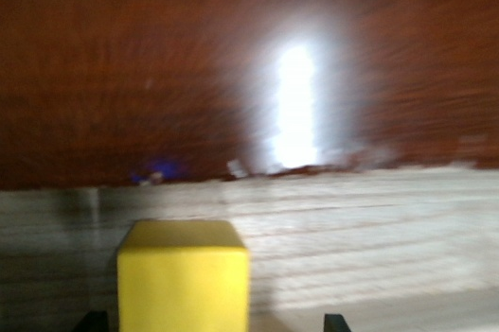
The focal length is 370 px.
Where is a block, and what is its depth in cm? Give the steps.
Position in the image: (183, 293)
Endpoints: (117, 297), (249, 297)
Size in the image = 249 - 117 = 132 px
True size ≈ 4.5 cm
Depth = focal length * true size / size in the image = 370 * 4.5 / 132 = 12.6 cm
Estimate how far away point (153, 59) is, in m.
0.09
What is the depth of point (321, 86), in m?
0.10
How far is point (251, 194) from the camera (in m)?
0.19
